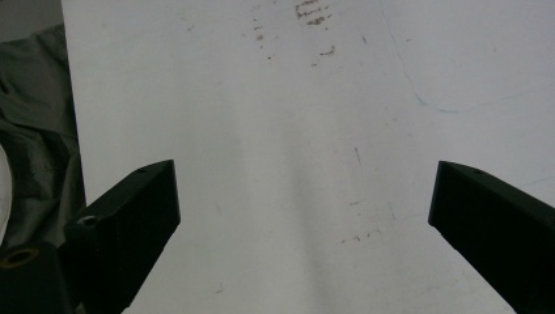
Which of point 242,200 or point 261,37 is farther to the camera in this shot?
point 261,37

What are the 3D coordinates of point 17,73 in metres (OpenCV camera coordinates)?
(-0.347, -0.111, 0.379)

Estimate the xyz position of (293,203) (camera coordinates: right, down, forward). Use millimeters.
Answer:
(14, 39, 236)

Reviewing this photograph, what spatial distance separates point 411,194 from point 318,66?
0.136 meters

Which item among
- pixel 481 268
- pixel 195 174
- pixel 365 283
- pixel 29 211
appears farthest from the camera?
pixel 29 211

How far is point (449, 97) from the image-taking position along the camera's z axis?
0.243 metres

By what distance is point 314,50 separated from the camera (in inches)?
10.15

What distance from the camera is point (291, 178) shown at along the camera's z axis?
0.240m

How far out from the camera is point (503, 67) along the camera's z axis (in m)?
0.245

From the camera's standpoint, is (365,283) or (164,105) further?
(164,105)

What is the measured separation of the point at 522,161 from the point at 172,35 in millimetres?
326

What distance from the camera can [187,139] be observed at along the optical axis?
252mm

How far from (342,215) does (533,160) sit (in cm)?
16.1

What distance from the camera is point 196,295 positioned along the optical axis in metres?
0.229

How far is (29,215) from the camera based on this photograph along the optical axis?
350mm

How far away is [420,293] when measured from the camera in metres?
0.218

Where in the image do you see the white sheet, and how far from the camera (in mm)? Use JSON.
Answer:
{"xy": [295, 131], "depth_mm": 246}

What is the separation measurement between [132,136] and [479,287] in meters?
0.311
